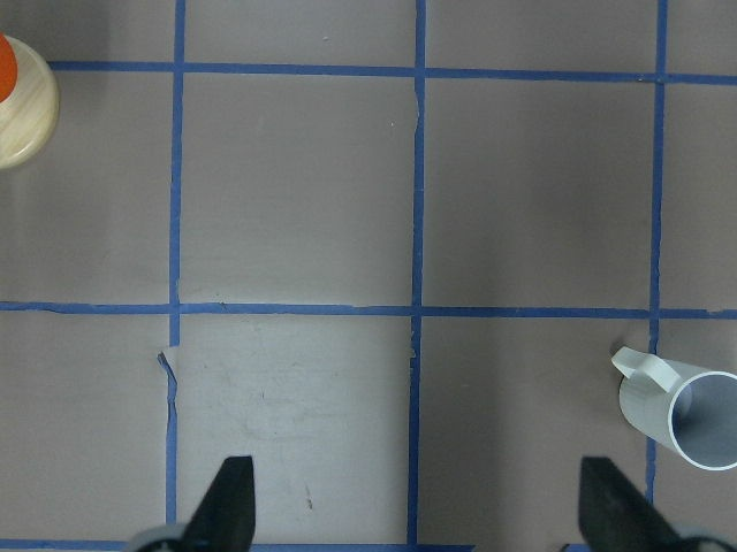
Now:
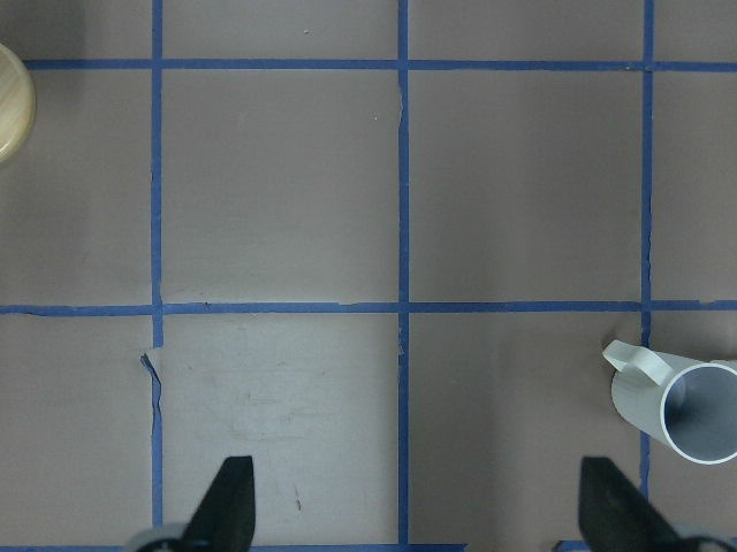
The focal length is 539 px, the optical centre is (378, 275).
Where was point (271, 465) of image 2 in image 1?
[283, 464]
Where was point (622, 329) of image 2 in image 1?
[631, 336]
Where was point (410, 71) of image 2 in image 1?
[427, 79]
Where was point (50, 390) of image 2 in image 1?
[67, 386]
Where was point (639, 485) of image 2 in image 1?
[644, 490]
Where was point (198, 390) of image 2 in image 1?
[213, 389]
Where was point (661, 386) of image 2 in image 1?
[669, 393]
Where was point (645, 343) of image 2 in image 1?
[654, 350]
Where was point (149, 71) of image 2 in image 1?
[170, 75]
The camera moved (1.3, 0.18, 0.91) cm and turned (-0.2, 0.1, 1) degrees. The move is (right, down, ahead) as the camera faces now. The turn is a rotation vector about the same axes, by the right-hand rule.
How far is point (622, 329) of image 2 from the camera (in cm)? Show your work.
Match in image 1: (631, 336)
Lens distortion: small
Without the rotation = (631, 336) rotated by (0.2, -0.1, -1) degrees = (631, 330)
Disparity in x = 631 − 622 = 9 px, too small to triangulate
Estimated depth ≈ 53.3 cm
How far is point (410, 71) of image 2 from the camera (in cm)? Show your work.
Match in image 1: (427, 79)
Lens distortion: small
Without the rotation = (427, 79) rotated by (0.2, -0.1, -1) degrees = (423, 76)
Disparity in x = 423 − 410 = 13 px
Pixels from centre = 423 − 378 = 45 px
Depth = (focal length × move right − pixels from centre × move ahead) ÷ disparity = (539 × 1.3 − 45 × 0.91) ÷ 13 = (700.7 − 40.95) ÷ 13 = 659.75 ÷ 13 = 50.8 cm
